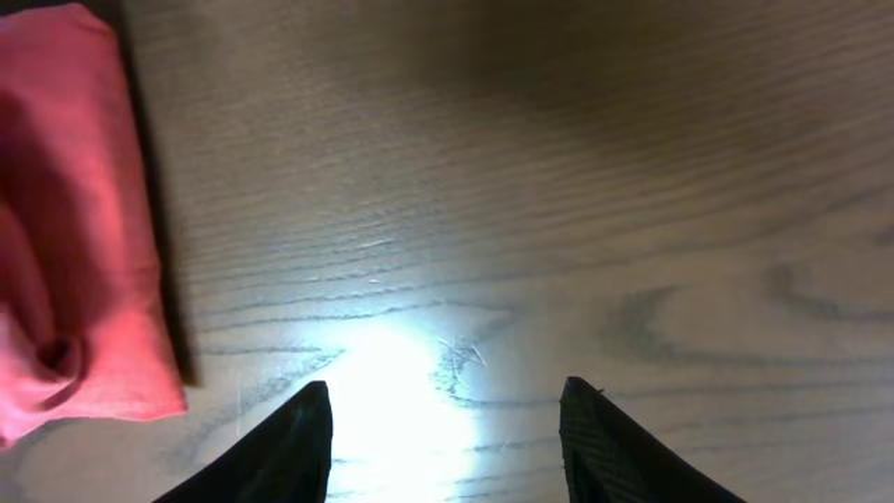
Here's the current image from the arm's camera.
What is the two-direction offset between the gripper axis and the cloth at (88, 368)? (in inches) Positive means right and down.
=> (-6.3, 2.4)
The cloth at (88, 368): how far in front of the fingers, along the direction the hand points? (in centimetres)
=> 8.8
